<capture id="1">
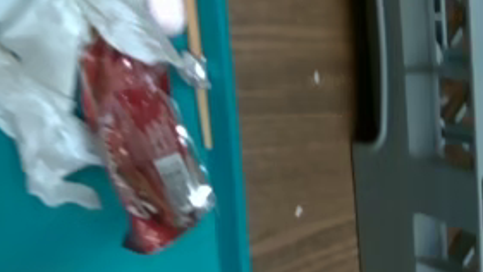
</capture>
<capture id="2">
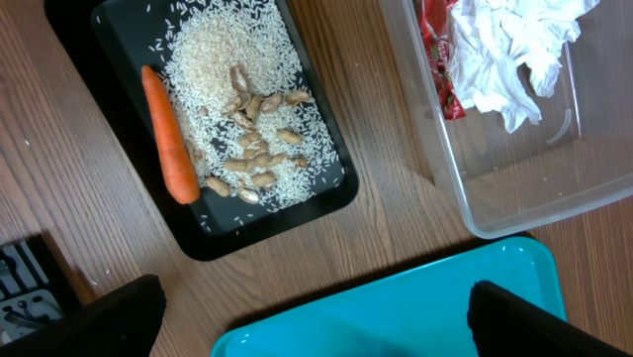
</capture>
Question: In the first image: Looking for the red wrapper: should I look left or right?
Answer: Left

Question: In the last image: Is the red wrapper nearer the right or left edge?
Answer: Right

